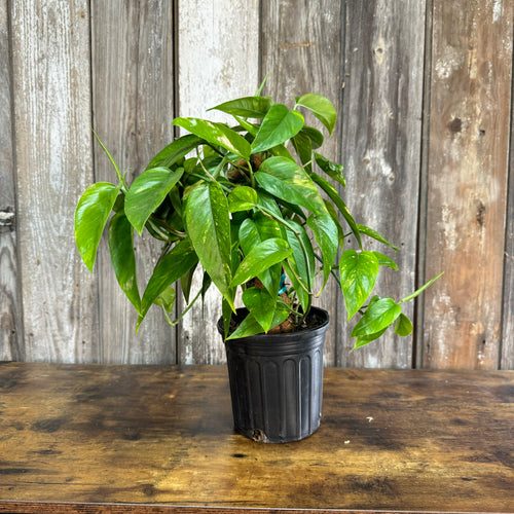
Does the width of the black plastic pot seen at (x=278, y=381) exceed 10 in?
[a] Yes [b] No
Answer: b
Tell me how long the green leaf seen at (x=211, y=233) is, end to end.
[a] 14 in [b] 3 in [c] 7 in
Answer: c
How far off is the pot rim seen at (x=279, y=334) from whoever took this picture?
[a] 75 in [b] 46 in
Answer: b
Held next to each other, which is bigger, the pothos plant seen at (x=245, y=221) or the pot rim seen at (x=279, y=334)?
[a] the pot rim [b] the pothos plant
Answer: b
